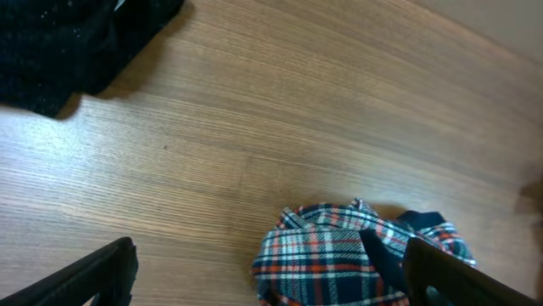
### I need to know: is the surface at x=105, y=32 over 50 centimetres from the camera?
no

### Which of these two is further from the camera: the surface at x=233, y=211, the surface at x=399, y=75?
the surface at x=399, y=75

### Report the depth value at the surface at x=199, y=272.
28 centimetres

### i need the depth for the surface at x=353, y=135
35 centimetres

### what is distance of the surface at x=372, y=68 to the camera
37 centimetres

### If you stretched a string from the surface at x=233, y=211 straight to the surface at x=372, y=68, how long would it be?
26 centimetres

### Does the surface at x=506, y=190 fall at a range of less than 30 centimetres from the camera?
no

